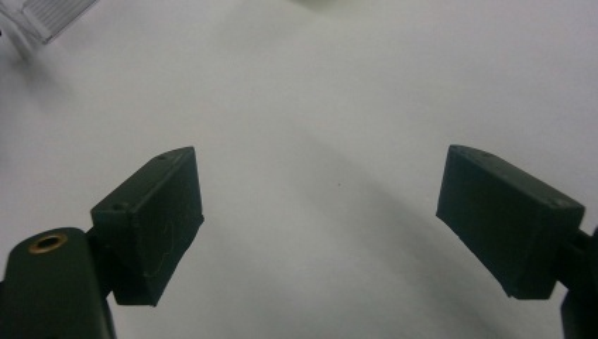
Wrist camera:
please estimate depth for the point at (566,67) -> The camera is 14.1 centimeters from the point at (566,67).
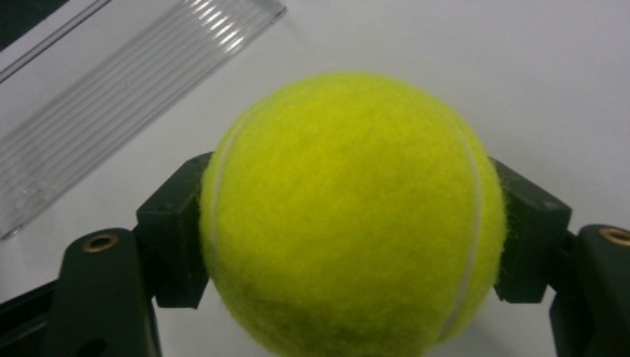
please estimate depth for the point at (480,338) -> The camera is 12.4 centimeters from the point at (480,338).
